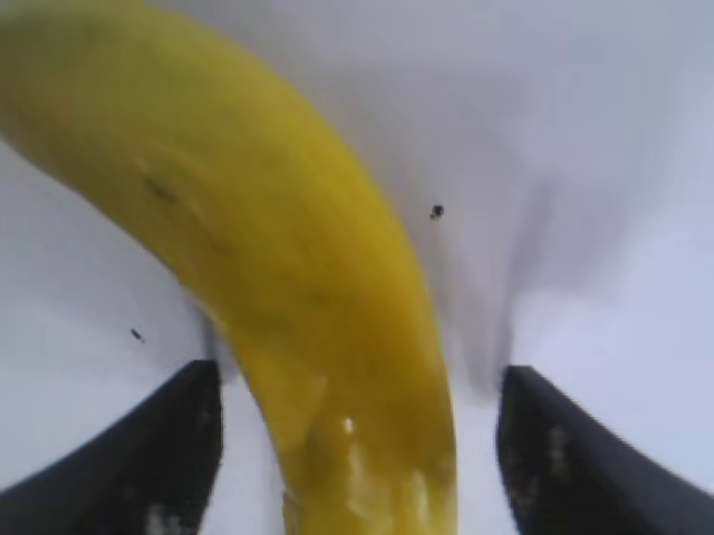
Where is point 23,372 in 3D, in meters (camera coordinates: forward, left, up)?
(0.129, 0.075, -0.026)

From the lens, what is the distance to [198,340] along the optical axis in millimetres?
127

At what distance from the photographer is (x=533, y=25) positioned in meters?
0.110

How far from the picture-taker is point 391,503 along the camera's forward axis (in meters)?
0.102

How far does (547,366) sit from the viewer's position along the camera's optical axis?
13.1 centimetres

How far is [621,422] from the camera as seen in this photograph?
0.136 meters

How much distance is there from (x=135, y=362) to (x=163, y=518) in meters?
0.041

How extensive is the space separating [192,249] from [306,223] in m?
0.018

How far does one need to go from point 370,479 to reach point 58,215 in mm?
82

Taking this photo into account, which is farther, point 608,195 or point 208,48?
point 608,195

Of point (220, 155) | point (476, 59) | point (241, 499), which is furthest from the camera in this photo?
point (241, 499)

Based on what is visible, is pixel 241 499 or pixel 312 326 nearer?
pixel 312 326

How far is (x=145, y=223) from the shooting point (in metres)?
0.090

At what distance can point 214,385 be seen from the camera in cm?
12.4

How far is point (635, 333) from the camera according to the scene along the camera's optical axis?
129 millimetres

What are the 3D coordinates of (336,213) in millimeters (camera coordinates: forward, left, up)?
(91, 4, 7)

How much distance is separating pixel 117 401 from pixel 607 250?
0.373 feet

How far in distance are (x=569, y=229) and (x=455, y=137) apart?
0.031 m

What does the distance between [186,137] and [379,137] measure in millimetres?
42

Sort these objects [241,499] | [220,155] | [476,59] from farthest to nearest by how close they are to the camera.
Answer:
[241,499] → [476,59] → [220,155]

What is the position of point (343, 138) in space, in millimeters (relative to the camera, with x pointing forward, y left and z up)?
(114, 4, 23)

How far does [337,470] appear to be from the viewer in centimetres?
9.8
